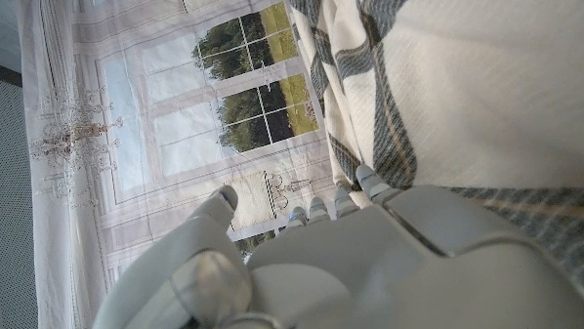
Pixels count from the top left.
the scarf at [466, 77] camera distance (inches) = 5
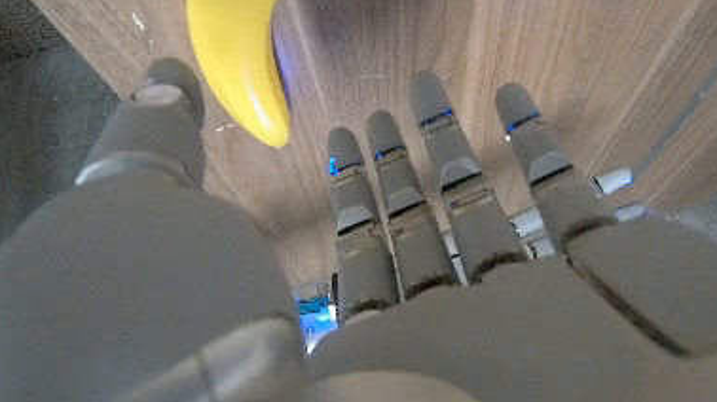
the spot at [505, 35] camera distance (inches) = 11
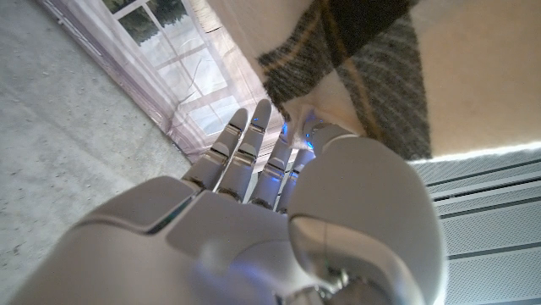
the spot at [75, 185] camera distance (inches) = 18
